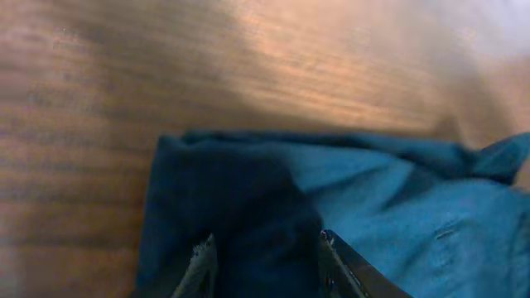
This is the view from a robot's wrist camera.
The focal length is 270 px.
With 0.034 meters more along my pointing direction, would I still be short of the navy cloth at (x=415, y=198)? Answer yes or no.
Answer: yes
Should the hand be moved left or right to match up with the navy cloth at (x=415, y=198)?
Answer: Measured against the claw, the navy cloth at (x=415, y=198) lies right.
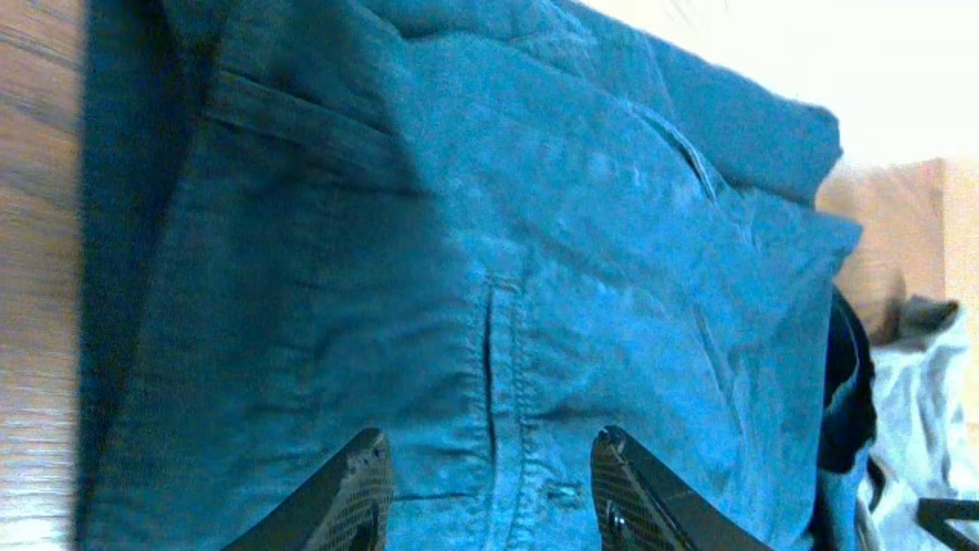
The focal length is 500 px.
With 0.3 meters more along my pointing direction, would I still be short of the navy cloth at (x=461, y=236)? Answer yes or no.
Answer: no
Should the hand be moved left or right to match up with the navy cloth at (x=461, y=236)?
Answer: Measured against the claw, the navy cloth at (x=461, y=236) lies left.
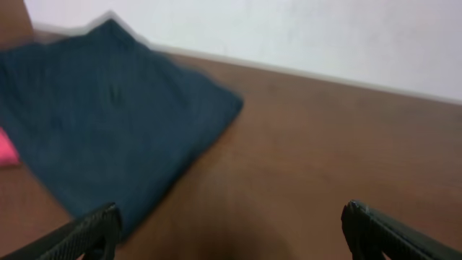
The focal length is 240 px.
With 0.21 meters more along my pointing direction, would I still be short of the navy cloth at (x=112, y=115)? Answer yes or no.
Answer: no
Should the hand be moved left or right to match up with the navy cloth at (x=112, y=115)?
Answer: Measured against the claw, the navy cloth at (x=112, y=115) lies left.
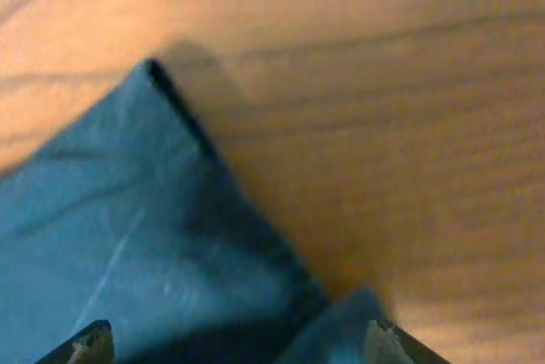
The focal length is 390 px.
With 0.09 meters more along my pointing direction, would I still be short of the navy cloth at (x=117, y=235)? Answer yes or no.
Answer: no
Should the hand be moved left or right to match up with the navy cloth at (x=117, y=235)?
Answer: Measured against the claw, the navy cloth at (x=117, y=235) lies left.
